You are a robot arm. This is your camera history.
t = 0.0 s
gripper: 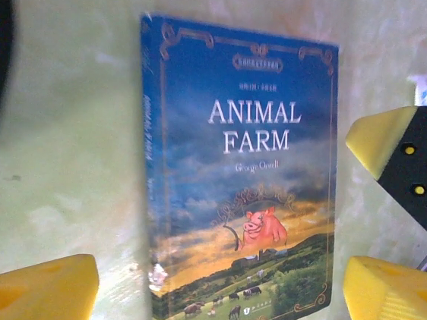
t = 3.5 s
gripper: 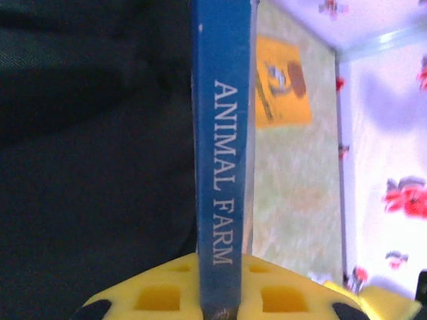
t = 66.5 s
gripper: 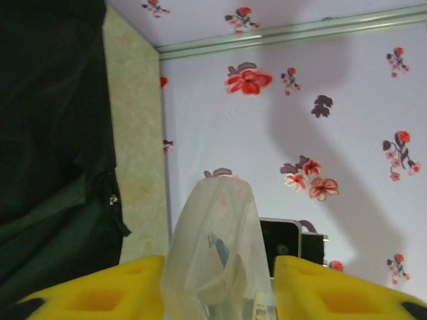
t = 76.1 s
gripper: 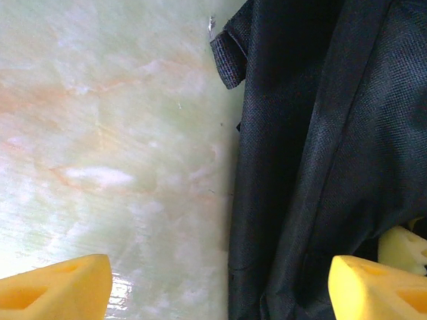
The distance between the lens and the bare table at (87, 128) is 0.125 metres.
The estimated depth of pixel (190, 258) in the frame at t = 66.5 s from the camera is 0.079 metres.
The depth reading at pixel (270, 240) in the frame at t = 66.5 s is 0.221 metres.
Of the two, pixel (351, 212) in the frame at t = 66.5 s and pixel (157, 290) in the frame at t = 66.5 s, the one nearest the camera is pixel (157, 290) in the frame at t = 66.5 s.
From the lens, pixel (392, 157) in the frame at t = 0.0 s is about 0.130 metres away.
